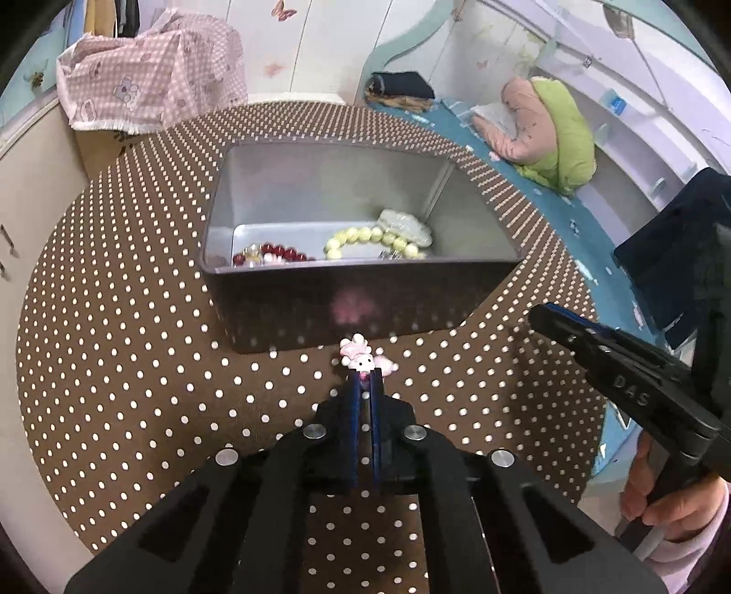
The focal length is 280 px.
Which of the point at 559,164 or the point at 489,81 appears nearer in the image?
the point at 559,164

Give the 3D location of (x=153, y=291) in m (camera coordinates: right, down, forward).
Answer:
(-0.135, -0.010, 0.142)

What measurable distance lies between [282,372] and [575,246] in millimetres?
1264

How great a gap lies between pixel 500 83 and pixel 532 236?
1.95 metres

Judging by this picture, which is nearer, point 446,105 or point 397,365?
point 397,365

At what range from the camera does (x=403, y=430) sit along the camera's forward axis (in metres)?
0.08

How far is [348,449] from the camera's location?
7.6 centimetres

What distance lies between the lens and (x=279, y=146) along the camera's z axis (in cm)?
13.1

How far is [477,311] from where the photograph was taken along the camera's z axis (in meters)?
0.20

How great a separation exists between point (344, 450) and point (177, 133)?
1.249 ft

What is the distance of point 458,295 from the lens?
0.14 meters

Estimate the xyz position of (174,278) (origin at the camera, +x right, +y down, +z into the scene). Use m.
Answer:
(-0.123, -0.018, 0.150)

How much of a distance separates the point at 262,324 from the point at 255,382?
36 mm

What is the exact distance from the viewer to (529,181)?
1.16 m

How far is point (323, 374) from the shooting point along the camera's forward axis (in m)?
0.15

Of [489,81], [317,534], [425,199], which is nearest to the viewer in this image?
[317,534]

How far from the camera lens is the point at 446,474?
60mm

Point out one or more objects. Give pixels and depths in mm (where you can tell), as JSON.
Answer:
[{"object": "brown dotted table", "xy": [137, 343], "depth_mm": 123}, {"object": "red bead bracelet", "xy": [274, 254]}, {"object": "grey metal box", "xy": [361, 286], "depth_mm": 114}, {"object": "pink cartoon hair clip", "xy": [363, 359], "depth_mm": 136}, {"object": "pink checked cloth", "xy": [151, 78]}, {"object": "yellow bead bracelet", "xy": [366, 240]}]
